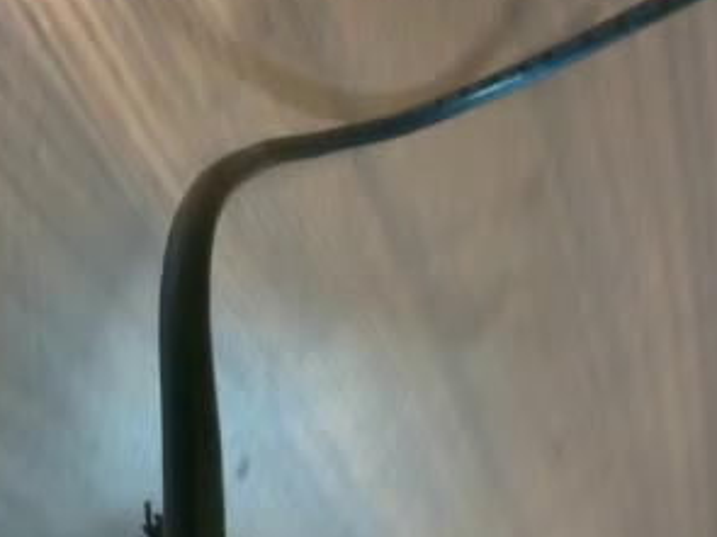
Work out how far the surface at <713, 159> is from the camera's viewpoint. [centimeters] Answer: 28.5 centimeters
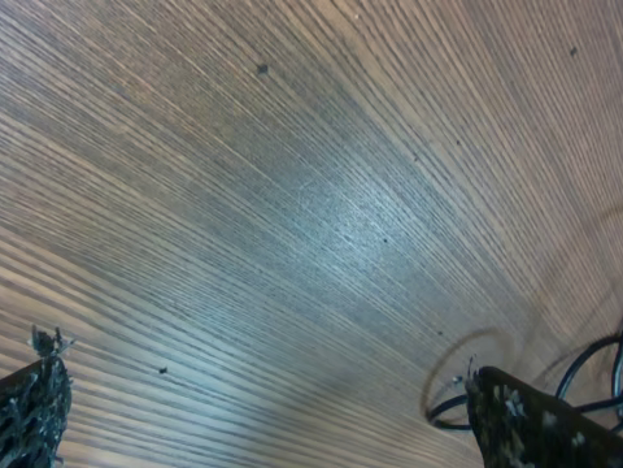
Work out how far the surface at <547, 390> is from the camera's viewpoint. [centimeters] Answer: 38.3 centimeters
